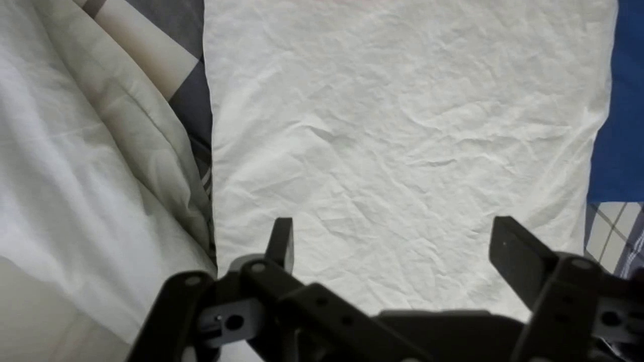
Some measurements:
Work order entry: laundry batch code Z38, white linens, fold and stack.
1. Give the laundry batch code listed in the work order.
The laundry batch code is Z38.
2. Is the distance from the camera to the spot at (x=286, y=300) smaller than the distance from the camera to the spot at (x=94, y=41)? True or false?
true
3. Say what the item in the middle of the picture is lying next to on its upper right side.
The creased white cloth in the middle is next to a flat blue item.
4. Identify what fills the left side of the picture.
It is a loosely bunched piece of pale fabric that looks like bedding.
5. Which is closest to the camera between the loose white sheet at pixel (x=96, y=166) and the spot at (x=386, y=345)?
spot at (x=386, y=345)
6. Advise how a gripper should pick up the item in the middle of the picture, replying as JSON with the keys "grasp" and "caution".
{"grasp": "pinch a fold or an edge of the fabric between the fingers and lift slowly", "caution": "avoid catching the other fabrics around it"}
